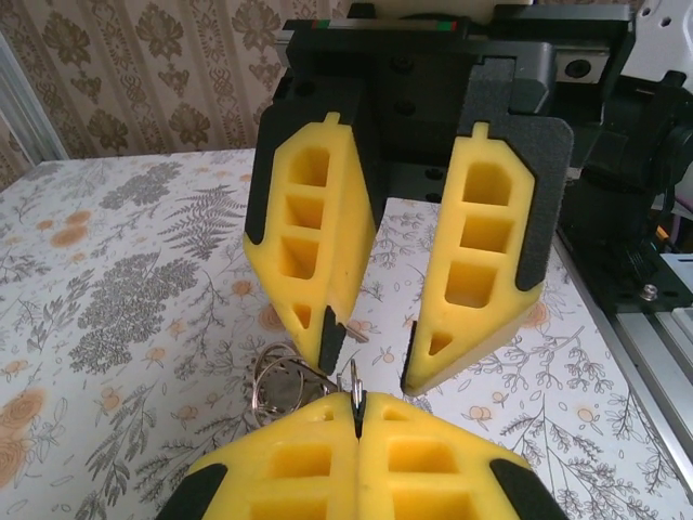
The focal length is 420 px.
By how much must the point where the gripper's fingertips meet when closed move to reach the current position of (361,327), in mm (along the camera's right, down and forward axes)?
(7, 21, 254)

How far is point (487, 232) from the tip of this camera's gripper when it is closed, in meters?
0.05

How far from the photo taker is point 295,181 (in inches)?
4.48

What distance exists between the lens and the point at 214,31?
0.59m

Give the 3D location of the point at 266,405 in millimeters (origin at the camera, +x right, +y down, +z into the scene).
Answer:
(-58, 101, 294)

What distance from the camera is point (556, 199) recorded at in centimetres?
9.4

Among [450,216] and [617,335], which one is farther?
[617,335]

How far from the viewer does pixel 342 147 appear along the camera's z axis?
0.11 m

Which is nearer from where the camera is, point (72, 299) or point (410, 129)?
point (410, 129)

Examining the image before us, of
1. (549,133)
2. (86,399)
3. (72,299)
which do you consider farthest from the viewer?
(72,299)

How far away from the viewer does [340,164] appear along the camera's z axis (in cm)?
10.8

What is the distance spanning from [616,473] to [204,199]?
48.9 cm

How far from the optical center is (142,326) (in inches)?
14.45

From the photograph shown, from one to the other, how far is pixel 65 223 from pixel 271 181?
51.9 centimetres

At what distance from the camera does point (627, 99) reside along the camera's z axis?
1.009 feet

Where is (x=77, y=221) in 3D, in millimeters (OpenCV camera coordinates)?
(-336, -48, 515)

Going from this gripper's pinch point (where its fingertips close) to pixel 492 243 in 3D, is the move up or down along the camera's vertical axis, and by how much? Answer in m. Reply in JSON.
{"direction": "up", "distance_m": 0.039}

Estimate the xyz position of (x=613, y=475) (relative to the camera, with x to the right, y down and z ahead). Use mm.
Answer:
(154, 125, 244)

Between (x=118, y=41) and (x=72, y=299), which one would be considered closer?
(x=72, y=299)

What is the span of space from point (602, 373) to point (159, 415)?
1.036 feet

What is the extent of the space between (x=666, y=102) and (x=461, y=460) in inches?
13.05

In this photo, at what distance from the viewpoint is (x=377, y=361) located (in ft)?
1.05

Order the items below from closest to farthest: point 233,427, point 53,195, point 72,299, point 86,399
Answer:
point 233,427, point 86,399, point 72,299, point 53,195

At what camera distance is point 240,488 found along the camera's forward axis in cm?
5.8

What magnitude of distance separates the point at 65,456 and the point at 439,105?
0.32 metres

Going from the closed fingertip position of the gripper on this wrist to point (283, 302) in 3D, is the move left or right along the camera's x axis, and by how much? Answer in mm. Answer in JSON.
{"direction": "left", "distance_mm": 19}

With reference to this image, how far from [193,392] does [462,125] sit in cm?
28.5
